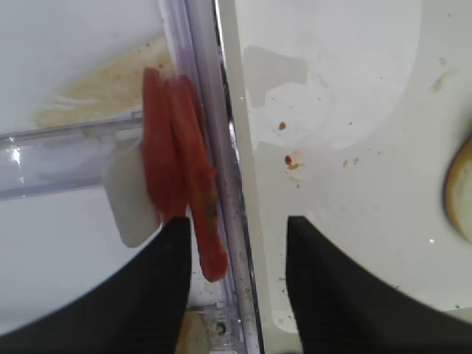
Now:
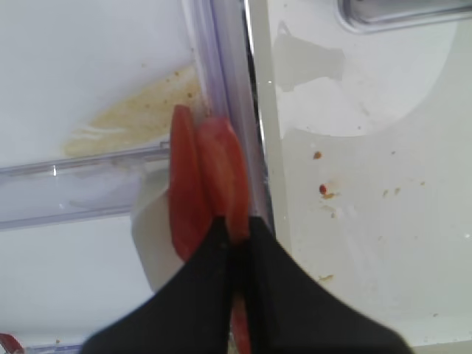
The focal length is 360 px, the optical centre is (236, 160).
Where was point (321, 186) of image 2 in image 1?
[287, 157]
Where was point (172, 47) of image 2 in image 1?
[143, 17]
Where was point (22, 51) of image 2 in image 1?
out of view
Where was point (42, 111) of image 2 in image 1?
[14, 80]
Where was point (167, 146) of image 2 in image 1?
[139, 114]
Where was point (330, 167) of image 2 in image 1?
[294, 137]
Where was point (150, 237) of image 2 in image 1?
[121, 189]
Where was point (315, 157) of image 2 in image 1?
[280, 128]
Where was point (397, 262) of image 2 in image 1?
[358, 232]
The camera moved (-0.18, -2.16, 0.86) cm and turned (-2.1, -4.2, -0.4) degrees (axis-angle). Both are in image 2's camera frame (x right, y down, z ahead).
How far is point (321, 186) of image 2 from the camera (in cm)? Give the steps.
Match in image 1: (287, 157)
Lens distortion: small
With the camera's turn undone = (287, 157) rotated by (2.1, 4.2, 0.4) degrees = (314, 144)
Disparity in y = 144 − 186 = -42 px
Pixels from centre = 144 − 160 = -16 px
Depth = (focal length × move down − pixels from centre × move ahead) / disparity = (360 × (-2.16) − (-16) × 0.86) / (-42) = (-777.6 − (-13.76)) / (-42) = -763.84 / (-42) = 18.2 cm
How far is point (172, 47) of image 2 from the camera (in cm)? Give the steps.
Match in image 1: (143, 17)
Lens distortion: small
With the camera's turn undone = (143, 17) rotated by (2.1, 4.2, 0.4) degrees = (171, 3)
Disparity in y = 3 − 47 = -44 px
Pixels from centre = 3 − 160 = -157 px
Depth = (focal length × move down − pixels from centre × move ahead) / disparity = (360 × (-2.16) − (-157) × 0.86) / (-44) = (-777.6 − (-135.02)) / (-44) = -642.58 / (-44) = 14.6 cm
